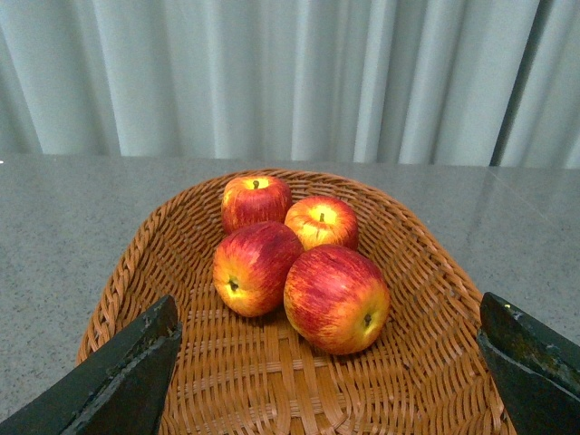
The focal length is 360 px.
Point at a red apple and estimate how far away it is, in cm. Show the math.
Location: (255, 199)
Edges: (221, 208), (291, 193)
Size in pixels = √((291 − 221)² + (208 − 193)²) = 72 px
Physical size ≈ 6.6 cm
Distance = focal length × physical size / size in pixels = 360 × 6.6 / 72 = 33.0 cm
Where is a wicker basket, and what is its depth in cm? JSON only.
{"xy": [248, 376], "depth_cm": 24.2}
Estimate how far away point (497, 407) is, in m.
0.08
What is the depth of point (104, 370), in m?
0.07
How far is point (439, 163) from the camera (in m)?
0.66
